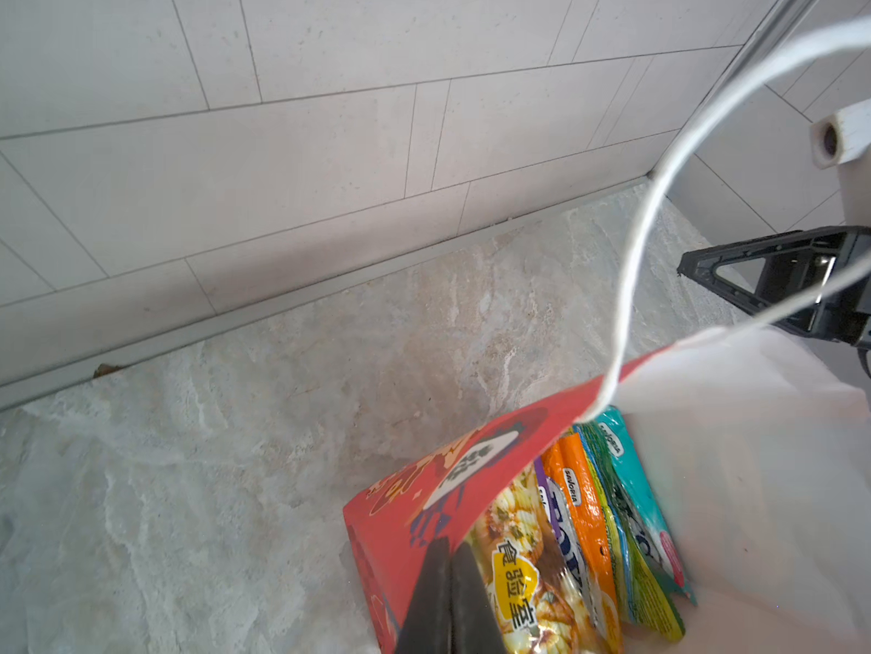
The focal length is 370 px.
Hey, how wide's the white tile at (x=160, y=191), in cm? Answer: 11.3 centimetres.
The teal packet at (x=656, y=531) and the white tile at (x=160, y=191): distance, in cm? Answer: 48.5 centimetres.
